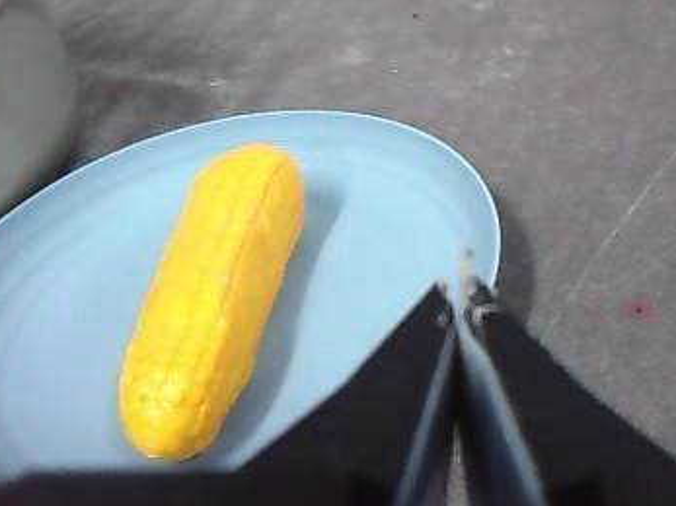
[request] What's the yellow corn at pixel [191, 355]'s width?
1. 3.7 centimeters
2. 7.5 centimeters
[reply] 1.
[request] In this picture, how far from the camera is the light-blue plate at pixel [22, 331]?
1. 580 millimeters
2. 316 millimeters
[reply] 2.
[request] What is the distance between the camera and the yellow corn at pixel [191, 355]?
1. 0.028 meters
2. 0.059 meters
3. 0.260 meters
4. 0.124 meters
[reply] 3.
